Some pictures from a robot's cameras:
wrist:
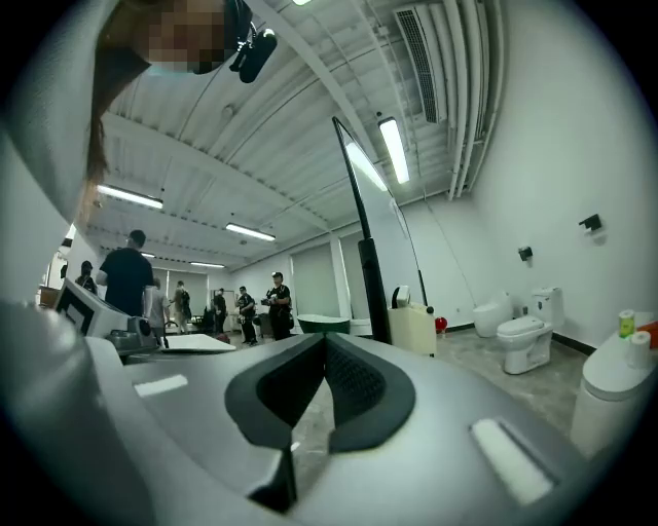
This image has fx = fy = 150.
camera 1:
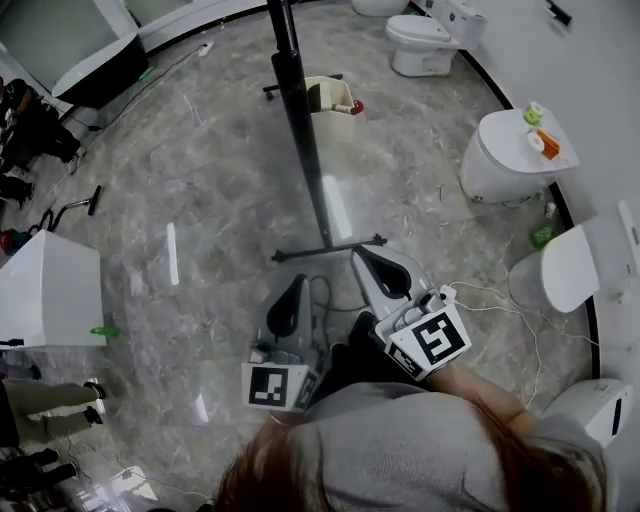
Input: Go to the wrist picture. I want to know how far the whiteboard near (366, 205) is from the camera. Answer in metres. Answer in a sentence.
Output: The depth is 0.41 metres.
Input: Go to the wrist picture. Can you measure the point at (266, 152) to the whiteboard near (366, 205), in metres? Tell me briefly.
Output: ~1.75 metres
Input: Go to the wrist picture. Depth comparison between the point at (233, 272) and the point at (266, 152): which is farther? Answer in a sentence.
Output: That would be the point at (233, 272).
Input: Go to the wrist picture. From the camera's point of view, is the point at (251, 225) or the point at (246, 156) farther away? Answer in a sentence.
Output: It's the point at (251, 225).
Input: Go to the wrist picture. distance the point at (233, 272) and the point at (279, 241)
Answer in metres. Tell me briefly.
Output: Looks like 2.98 metres.
